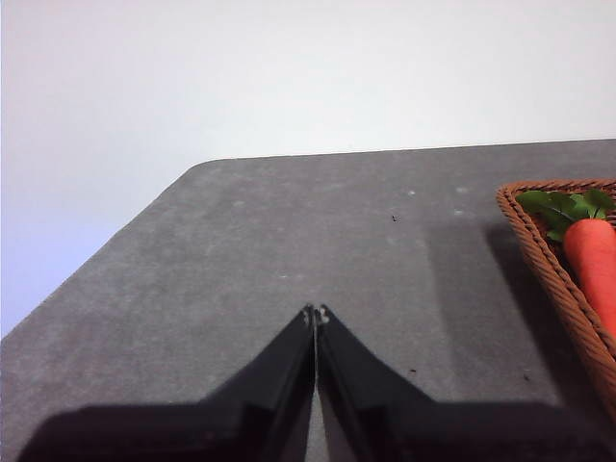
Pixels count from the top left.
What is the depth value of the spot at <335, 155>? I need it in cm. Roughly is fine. Approximately 77cm.
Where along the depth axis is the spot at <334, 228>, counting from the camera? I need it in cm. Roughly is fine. Approximately 50cm.
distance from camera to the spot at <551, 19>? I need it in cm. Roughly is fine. Approximately 65cm.
